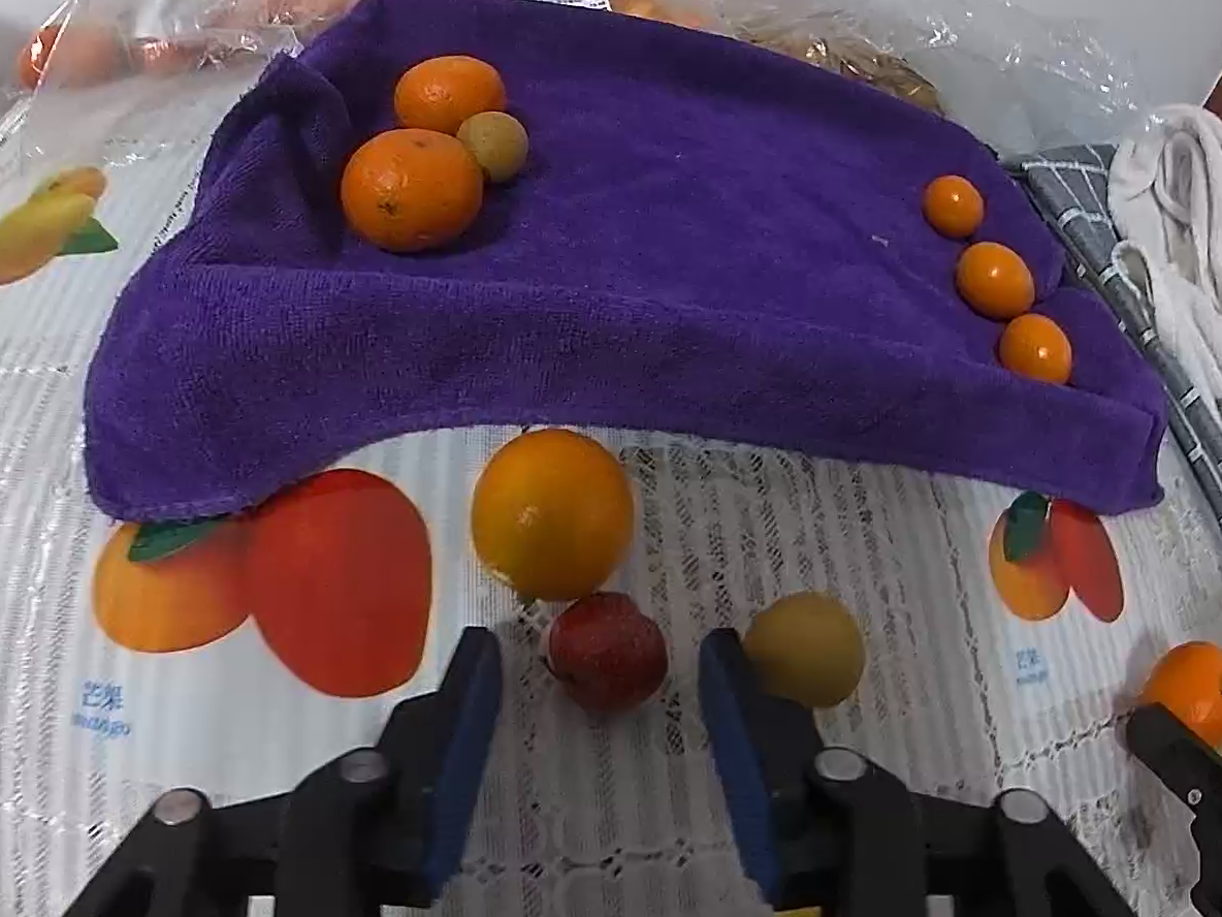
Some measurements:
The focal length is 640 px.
Suppose a cable pulls the small greenish-brown round fruit seen at (496, 137) and the small dark red fruit seen at (606, 651) toward the lens at the same speed. Does the small dark red fruit seen at (606, 651) arrive first? yes
If two balls were rolled at equal speed straight from the camera, one to the small greenish-brown round fruit seen at (496, 137) and one to the small dark red fruit seen at (606, 651), which object would be hit first, the small dark red fruit seen at (606, 651) or the small greenish-brown round fruit seen at (496, 137)? the small dark red fruit
